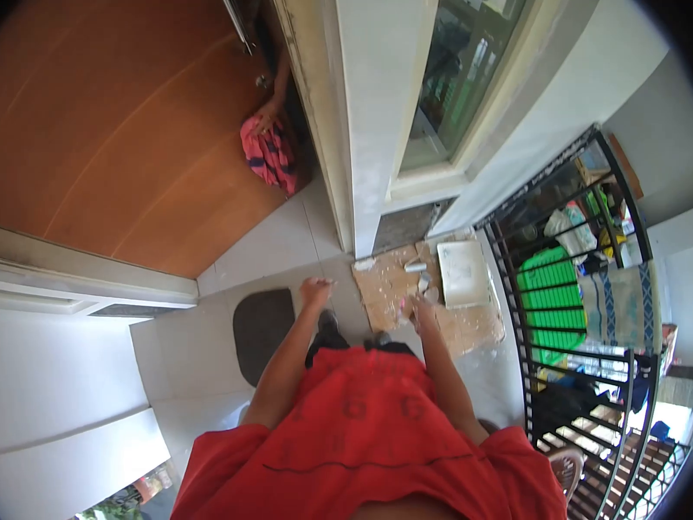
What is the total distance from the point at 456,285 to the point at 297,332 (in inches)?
42.32

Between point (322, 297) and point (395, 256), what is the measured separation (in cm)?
89.4

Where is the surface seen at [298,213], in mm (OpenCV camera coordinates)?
(-260, -253, 1419)

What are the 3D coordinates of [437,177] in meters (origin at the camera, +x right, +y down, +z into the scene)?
(0.277, -0.248, 0.747)

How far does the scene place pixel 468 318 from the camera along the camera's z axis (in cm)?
132.7

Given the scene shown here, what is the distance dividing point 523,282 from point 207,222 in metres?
1.690

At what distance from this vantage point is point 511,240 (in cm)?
154.8

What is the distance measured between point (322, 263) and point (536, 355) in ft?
4.693

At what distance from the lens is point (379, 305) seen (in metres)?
1.375

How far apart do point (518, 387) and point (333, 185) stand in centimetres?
162.2

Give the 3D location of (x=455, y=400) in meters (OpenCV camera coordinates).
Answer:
(0.198, 0.243, 0.396)

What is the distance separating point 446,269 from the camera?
1.368 metres

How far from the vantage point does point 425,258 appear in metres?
1.388

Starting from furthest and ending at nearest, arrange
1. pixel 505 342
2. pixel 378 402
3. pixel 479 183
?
pixel 505 342, pixel 479 183, pixel 378 402

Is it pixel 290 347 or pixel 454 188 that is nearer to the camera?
pixel 290 347

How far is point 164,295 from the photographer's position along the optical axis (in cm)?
117.1

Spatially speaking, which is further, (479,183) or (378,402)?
(479,183)

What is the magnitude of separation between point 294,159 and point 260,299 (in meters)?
0.752

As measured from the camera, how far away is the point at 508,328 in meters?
1.301

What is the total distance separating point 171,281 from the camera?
1263 millimetres

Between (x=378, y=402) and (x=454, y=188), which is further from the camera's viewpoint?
(x=454, y=188)

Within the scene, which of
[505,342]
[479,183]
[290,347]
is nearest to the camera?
[290,347]

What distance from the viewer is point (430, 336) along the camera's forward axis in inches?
21.43
